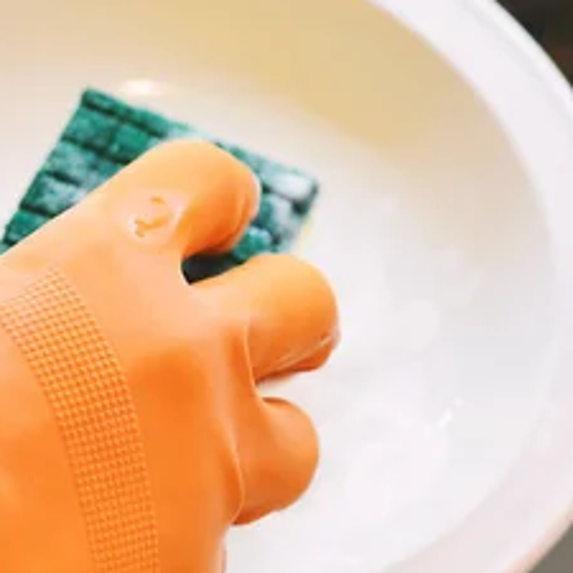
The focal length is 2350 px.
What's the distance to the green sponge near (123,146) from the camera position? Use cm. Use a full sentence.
From where the picture was taken, the green sponge near (123,146) is about 58.6 cm away.

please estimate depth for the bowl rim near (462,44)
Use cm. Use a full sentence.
The bowl rim near (462,44) has a depth from the camera of 62.5 cm.

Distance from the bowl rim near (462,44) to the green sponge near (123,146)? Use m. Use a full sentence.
The segment joining the green sponge near (123,146) and the bowl rim near (462,44) has a length of 0.101 m.

